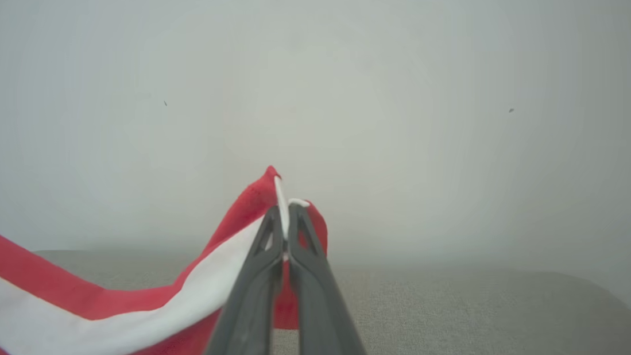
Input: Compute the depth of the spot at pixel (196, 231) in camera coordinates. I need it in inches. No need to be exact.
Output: Around 24 inches.
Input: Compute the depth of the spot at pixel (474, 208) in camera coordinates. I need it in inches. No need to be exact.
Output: Around 20 inches.
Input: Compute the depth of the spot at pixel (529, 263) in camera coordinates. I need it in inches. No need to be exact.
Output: Around 22 inches.
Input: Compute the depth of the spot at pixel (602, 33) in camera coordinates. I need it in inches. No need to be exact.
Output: Around 16 inches.
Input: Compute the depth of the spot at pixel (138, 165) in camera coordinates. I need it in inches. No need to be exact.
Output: Around 22 inches.
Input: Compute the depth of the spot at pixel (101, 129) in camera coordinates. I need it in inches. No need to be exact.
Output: Around 22 inches.
